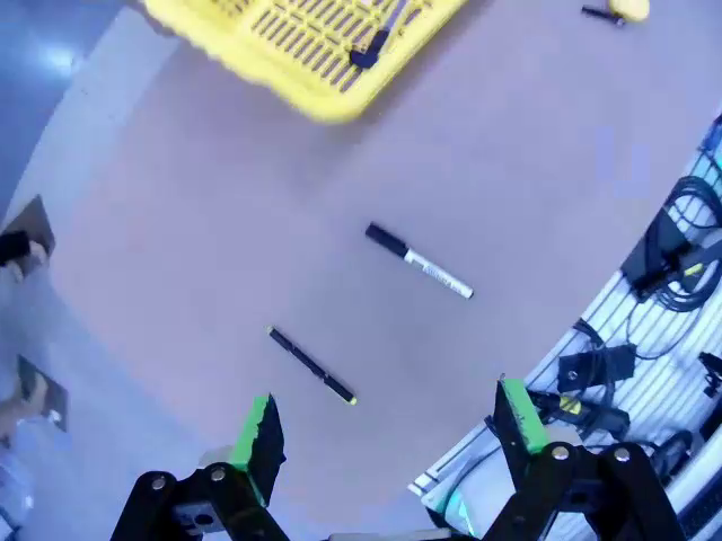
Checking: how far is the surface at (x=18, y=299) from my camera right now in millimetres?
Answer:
1463
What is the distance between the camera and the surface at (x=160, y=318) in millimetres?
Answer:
480
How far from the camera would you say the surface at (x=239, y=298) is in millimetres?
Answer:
467
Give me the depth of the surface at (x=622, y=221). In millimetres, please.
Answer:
419
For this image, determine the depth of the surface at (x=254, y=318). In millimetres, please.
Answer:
469
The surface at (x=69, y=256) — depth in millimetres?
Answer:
480
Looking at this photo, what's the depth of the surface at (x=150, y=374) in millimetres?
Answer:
495
